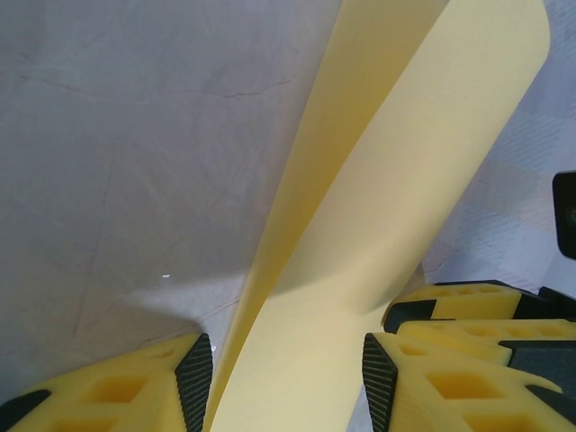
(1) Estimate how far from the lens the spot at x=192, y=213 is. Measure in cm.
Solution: 7.5 cm
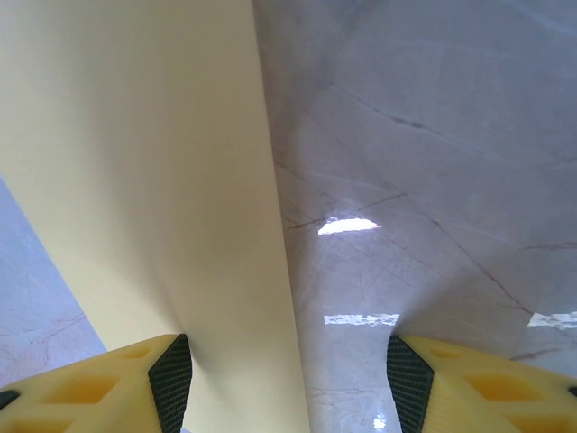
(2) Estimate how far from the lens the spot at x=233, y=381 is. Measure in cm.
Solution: 11.9 cm
